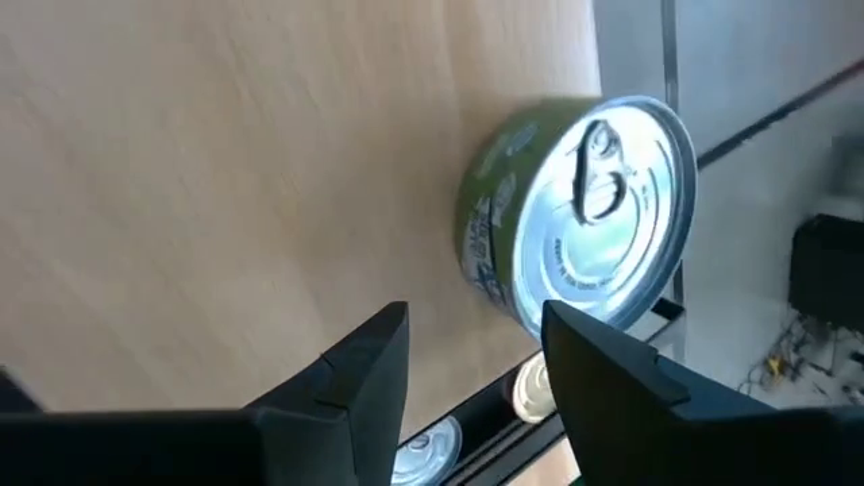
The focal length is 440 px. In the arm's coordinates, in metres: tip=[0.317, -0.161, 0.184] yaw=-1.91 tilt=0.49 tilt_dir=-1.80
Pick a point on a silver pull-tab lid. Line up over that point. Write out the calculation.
Silver pull-tab lid: at (581, 215)
Where the gripper would land: (406, 259)
Offset right in the picture ≈ 0.047 m
Offset up in the picture ≈ 0.018 m
Picture right, in the arm's axes = (cos(yaw), sin(yaw)) = (cos(-1.91), sin(-1.91)) = (-0.333, -0.943)
Picture up, in the arm's axes = (-sin(yaw), cos(yaw)) = (0.943, -0.333)
Move = offset right × picture right + offset up × picture up = 0.047 × (-0.333, -0.943) + 0.018 × (0.943, -0.333) = (0.001, -0.050) m
Goal = tip + move = (0.317, -0.161) + (0.001, -0.050) = (0.318, -0.211) m
Distance to move = √(0.001² + (-0.050)²) = 0.050 m
Lined up before the move (within 0.02 m)? 0.050 ≥ 0.02, so no
